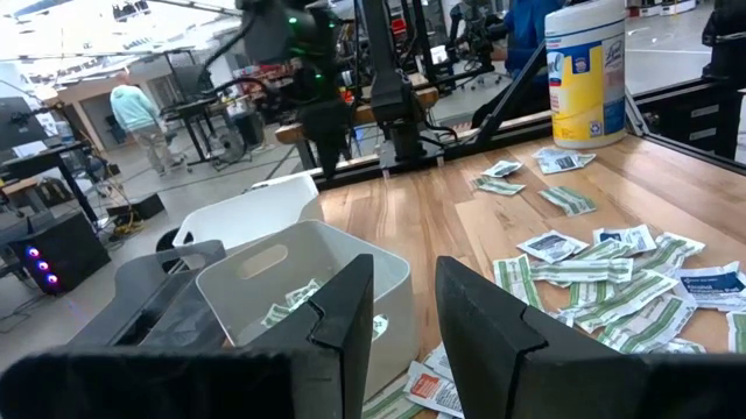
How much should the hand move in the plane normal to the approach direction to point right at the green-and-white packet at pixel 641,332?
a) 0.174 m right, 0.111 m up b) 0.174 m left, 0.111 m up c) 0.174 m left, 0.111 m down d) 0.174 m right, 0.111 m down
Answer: d
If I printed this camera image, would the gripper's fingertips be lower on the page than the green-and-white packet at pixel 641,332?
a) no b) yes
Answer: a
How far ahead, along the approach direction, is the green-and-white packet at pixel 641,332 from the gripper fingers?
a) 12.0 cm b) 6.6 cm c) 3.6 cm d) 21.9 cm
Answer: a
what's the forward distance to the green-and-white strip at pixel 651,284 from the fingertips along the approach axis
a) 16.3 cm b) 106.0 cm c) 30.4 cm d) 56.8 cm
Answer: a
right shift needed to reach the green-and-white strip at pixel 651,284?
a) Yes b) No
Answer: a
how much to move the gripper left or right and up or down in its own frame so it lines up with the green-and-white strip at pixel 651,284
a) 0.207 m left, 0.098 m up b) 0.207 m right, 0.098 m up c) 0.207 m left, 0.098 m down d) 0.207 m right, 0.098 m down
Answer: d
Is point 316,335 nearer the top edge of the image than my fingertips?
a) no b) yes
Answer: a
